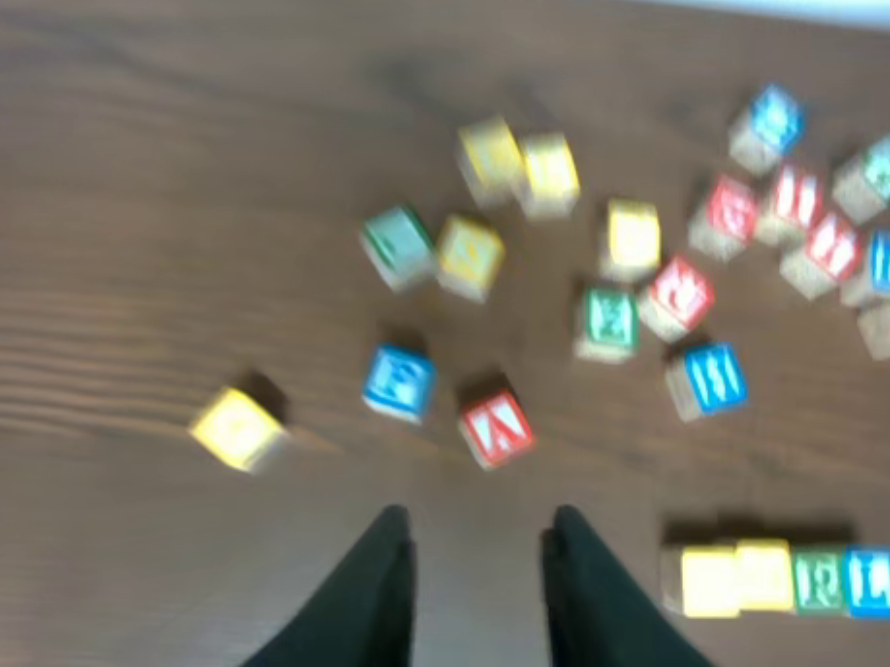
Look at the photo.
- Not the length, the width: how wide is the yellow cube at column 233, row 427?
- Approx. 1.4 inches
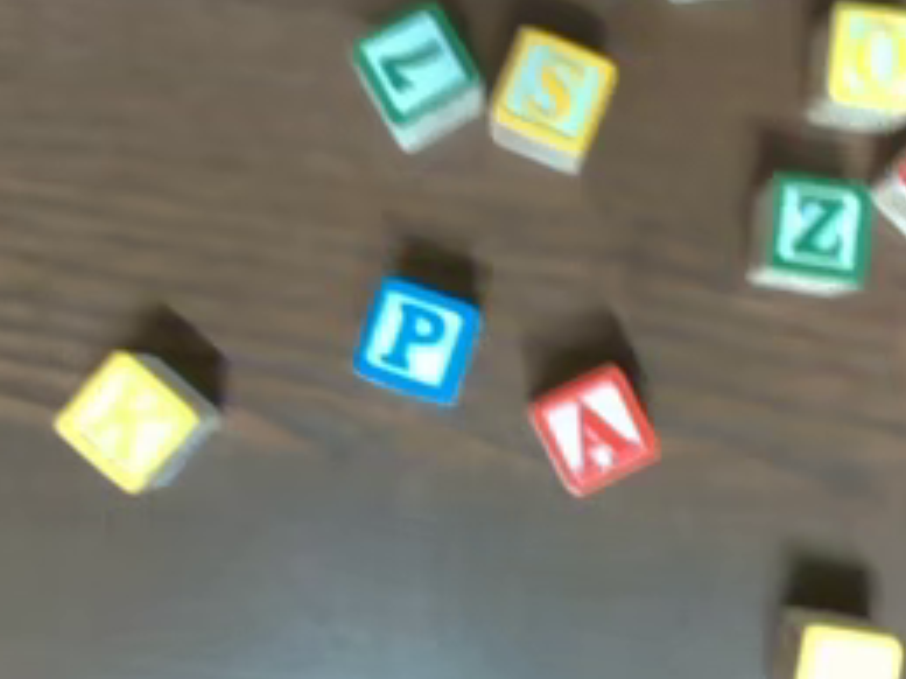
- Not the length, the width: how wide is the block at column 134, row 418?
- Approx. 1.4 inches
